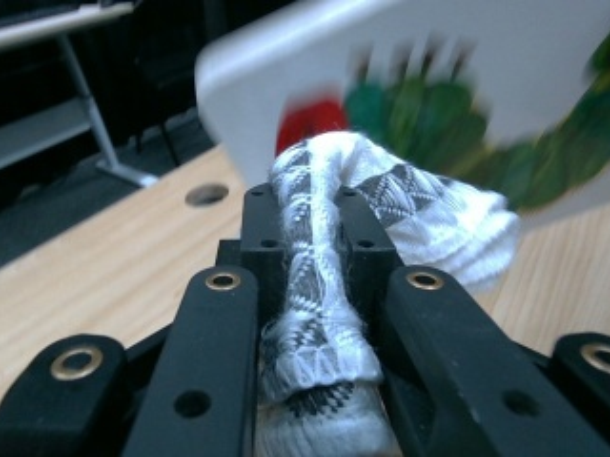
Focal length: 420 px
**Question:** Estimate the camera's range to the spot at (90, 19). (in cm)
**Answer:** 132.5

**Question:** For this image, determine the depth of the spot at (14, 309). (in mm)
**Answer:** 326

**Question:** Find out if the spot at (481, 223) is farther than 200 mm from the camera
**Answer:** no

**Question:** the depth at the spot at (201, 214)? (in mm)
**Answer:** 422

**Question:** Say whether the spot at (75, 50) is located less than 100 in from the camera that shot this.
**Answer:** yes

